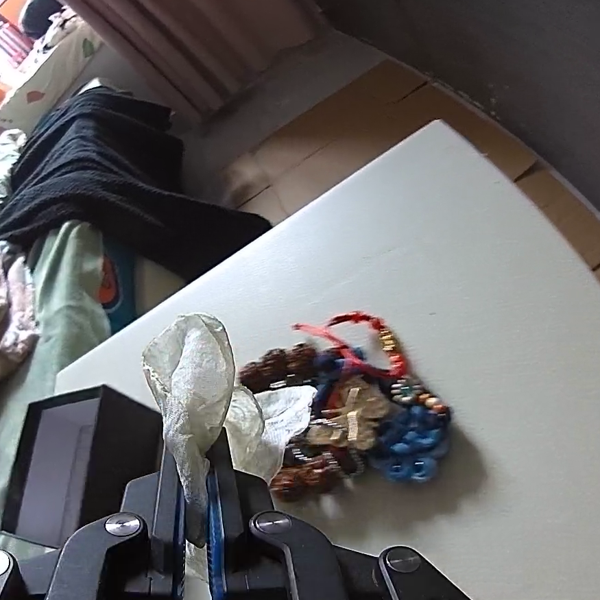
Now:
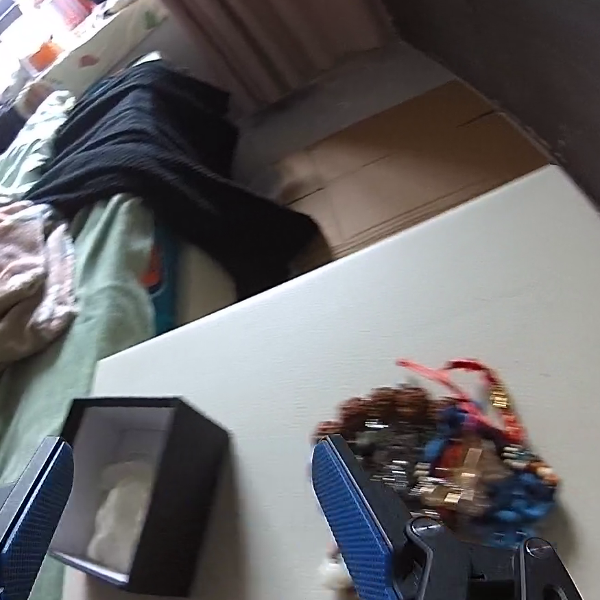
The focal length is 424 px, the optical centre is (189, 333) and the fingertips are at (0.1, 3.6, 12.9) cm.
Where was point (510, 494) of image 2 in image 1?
[403, 427]
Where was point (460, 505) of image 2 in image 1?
[348, 442]
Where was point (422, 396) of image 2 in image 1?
[306, 351]
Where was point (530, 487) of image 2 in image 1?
[420, 418]
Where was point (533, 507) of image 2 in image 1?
[426, 436]
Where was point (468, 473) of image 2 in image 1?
[351, 412]
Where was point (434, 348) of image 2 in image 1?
[328, 308]
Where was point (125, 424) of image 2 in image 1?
[77, 421]
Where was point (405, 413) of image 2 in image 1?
[292, 367]
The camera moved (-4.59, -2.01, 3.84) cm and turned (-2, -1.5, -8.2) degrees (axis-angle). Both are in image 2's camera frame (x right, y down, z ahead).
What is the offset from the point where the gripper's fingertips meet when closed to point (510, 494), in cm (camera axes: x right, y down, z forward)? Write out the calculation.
In image 1: (403, 427)
Lens distortion: too large to triangulate
Estimated depth ≈ 13.7 cm
Right of the camera ≈ 14.1 cm
Down from the camera ≈ 7.1 cm
Offset = (right, down, depth) - fingertips = (14.1, 7.1, 13.7) - (0.1, 3.6, 12.9) = (14.0, 3.5, 0.8) cm
Is that point where the fingertips would close? no
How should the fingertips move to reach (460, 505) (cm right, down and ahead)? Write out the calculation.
In image 1: (348, 442)
Lens distortion: too large to triangulate
Estimated depth ≈ 14.1 cm
Right of the camera ≈ 11.4 cm
Down from the camera ≈ 7.2 cm
Offset = (right, down, depth) - fingertips = (11.4, 7.2, 14.1) - (0.1, 3.6, 12.9) = (11.3, 3.6, 1.2) cm
Is that point where the fingertips would close? no
